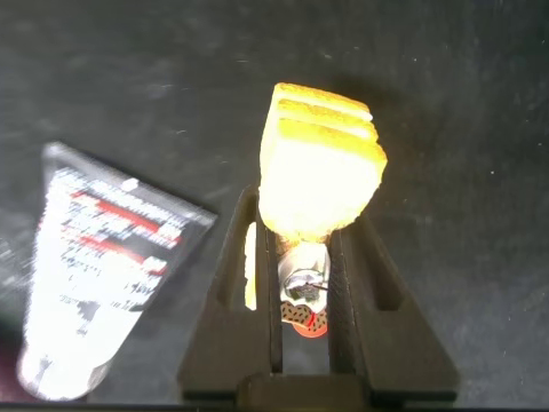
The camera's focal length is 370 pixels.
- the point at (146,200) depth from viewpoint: 16.4 centimeters.
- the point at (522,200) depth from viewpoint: 14.9 centimeters.
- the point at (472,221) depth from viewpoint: 15.8 centimeters.
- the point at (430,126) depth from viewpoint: 13.5 centimeters.
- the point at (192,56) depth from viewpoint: 12.8 centimeters.
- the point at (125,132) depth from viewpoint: 14.9 centimeters.
